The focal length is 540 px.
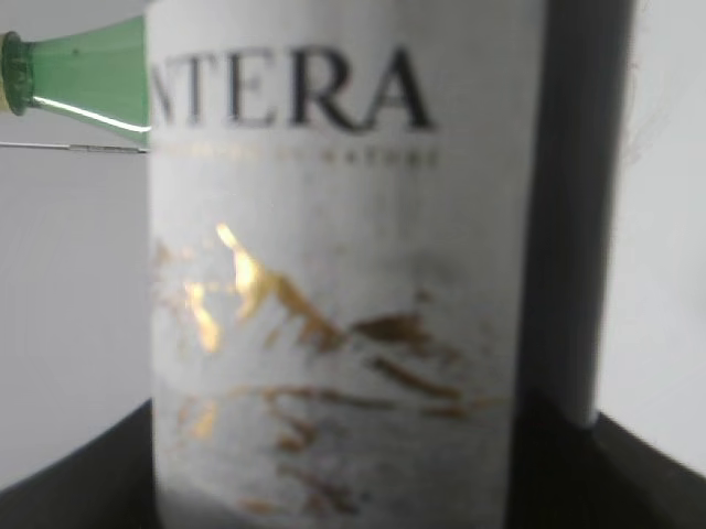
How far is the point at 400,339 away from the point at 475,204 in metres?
0.017

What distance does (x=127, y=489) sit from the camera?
2.73 inches

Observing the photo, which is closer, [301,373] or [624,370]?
[301,373]

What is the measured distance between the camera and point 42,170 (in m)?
0.455

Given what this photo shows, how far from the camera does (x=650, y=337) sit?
0.683ft

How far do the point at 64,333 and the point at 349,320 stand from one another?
1.605ft

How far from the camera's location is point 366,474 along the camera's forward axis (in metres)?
0.063

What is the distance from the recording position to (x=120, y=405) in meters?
0.491

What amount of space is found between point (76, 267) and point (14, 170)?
93 millimetres

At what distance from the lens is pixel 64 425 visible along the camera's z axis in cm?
48.4

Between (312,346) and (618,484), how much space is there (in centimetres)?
4.4

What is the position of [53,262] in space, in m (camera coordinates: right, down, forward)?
(-0.258, 0.011, 0.466)

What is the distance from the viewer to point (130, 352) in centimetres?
48.7

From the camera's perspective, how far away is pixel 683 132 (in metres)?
0.194

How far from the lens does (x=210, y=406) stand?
67 mm

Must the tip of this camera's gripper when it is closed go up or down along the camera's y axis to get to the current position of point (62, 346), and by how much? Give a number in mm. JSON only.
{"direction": "down", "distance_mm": 52}

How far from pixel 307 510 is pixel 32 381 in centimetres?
50.0

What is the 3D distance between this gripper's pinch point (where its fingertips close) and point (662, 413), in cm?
13.9

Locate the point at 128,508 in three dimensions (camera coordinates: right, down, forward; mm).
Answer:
(-28, 32, 68)

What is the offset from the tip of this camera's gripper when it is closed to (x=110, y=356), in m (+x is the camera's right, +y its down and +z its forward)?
(-0.220, 0.063, 0.364)

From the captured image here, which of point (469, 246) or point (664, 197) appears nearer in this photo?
point (469, 246)

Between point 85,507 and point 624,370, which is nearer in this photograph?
point 85,507

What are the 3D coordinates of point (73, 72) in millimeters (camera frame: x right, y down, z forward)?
(-123, -77, 237)

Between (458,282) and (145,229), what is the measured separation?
45.9 cm

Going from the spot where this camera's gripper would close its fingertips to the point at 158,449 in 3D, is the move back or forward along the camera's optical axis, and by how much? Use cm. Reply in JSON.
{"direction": "back", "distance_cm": 4.2}
